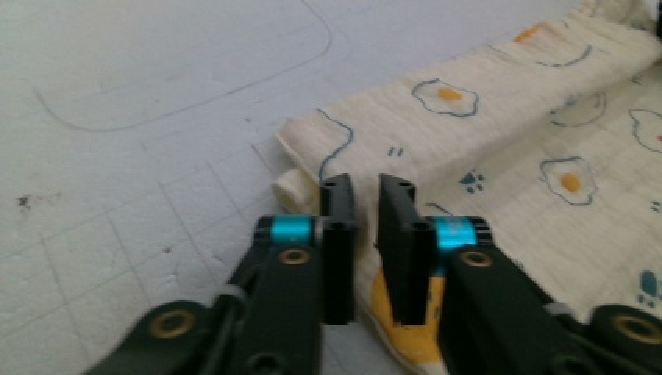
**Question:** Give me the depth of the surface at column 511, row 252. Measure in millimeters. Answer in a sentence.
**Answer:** The surface at column 511, row 252 sits 141 millimeters from the camera.

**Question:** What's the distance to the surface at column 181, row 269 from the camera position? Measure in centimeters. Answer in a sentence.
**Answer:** The surface at column 181, row 269 is at a depth of 11.4 centimeters.

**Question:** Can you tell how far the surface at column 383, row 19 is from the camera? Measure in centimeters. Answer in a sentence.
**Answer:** Measured from the camera, the surface at column 383, row 19 is 21.4 centimeters away.

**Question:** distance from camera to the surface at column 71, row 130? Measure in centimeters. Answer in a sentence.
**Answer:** In camera coordinates, the surface at column 71, row 130 has a depth of 13.4 centimeters.

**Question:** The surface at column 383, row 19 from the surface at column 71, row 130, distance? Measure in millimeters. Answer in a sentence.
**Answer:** The actual distance between the surface at column 383, row 19 and the surface at column 71, row 130 is close to 179 millimeters.

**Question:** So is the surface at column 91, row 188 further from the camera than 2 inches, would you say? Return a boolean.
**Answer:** True

